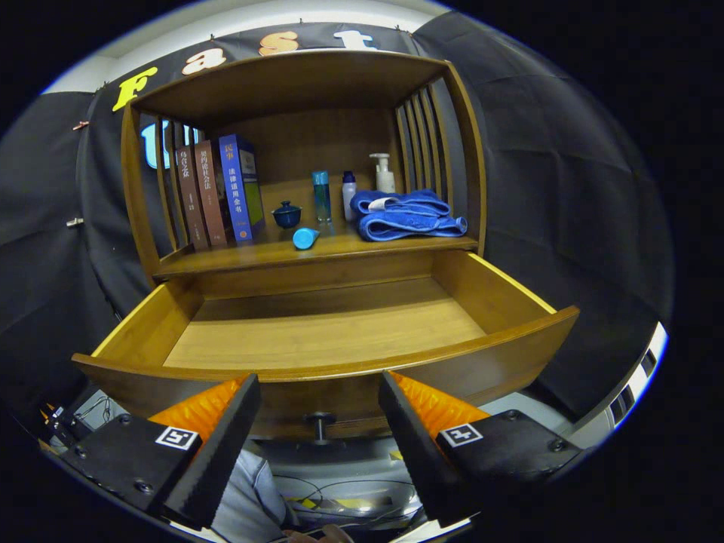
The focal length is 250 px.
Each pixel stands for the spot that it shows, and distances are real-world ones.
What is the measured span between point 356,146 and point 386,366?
0.647 metres

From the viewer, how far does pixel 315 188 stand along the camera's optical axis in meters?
0.544

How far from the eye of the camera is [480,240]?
1.152ft

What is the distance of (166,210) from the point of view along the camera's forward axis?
0.340 meters

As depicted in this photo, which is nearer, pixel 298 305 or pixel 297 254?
pixel 297 254

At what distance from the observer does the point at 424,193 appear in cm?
48.1

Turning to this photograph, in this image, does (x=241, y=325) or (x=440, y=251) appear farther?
(x=440, y=251)

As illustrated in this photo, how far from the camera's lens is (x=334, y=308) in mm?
392

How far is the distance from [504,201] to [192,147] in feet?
3.442

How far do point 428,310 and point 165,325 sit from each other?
1.329 ft

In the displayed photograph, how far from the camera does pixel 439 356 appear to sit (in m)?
0.151

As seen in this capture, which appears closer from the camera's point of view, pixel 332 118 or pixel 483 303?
pixel 483 303

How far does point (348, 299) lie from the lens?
1.366ft

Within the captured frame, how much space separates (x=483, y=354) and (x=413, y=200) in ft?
1.057

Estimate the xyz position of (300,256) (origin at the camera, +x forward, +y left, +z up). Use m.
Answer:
(0.334, 0.084, 0.024)

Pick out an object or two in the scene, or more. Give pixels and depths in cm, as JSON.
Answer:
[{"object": "light blue cap", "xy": [305, 239], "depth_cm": 35.4}, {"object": "countertop", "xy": [254, 256], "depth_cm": 35.1}, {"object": "small dark blue lidded cup", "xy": [286, 213], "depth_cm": 51.9}, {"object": "folded blue towel", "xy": [408, 216], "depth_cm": 37.7}, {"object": "drawer", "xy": [326, 360], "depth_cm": 27.9}, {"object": "pump bottle", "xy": [383, 173], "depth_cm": 56.0}]

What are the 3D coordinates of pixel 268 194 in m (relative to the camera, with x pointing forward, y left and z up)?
(0.607, 0.246, 0.243)

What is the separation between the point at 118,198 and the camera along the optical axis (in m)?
0.648
